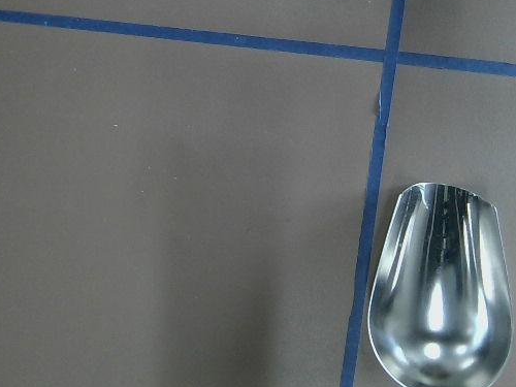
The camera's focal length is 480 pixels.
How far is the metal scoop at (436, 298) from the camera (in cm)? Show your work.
Real size ≈ 10.0 cm
Endpoints: (369, 298), (510, 298)
Apparent size = 510 - 369 = 141 px
Depth = focal length · real size / apparent size = 480 · 10.0 / 141 = 34.0 cm
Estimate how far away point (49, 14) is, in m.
0.40
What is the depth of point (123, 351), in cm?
38.8
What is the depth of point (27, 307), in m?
0.40
